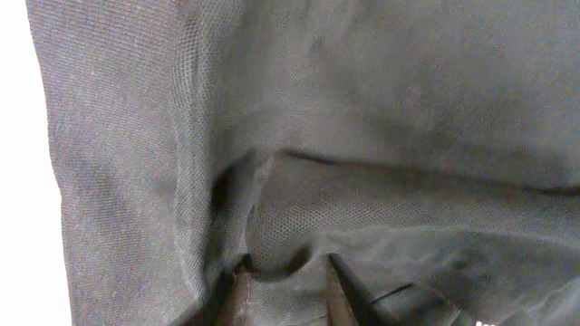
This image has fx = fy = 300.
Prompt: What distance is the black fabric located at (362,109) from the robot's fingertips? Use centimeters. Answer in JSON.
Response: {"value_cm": 6.8}

